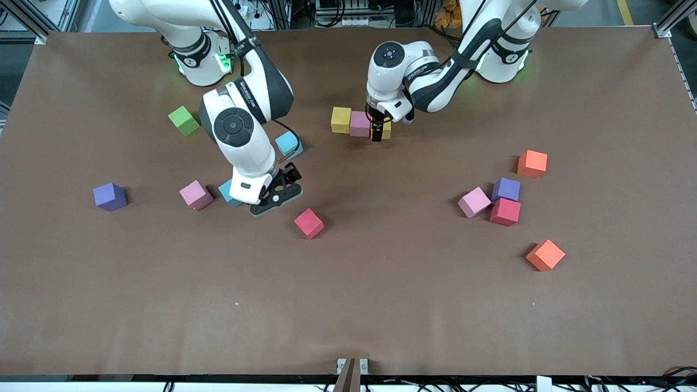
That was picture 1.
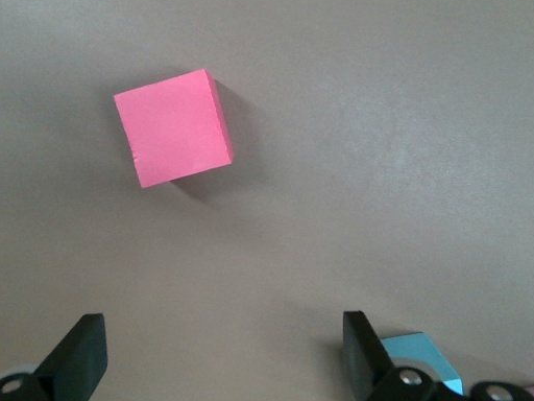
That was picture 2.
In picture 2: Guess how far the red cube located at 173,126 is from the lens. 247 millimeters
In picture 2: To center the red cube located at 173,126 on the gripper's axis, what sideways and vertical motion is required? 36 millimeters left, 76 millimeters up
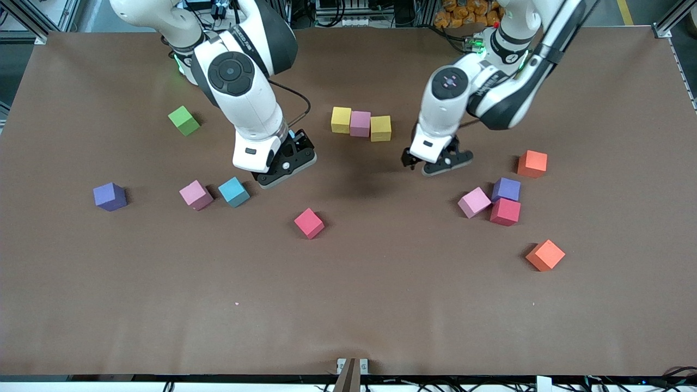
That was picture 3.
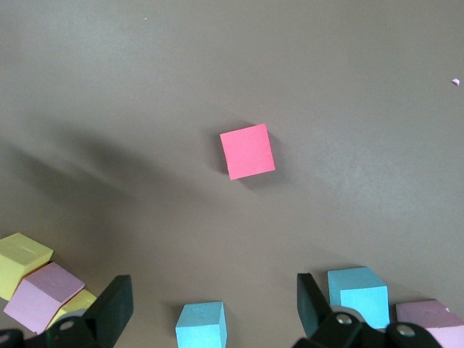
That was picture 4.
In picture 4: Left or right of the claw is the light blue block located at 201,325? left
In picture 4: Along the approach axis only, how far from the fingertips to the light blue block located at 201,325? 199 millimeters
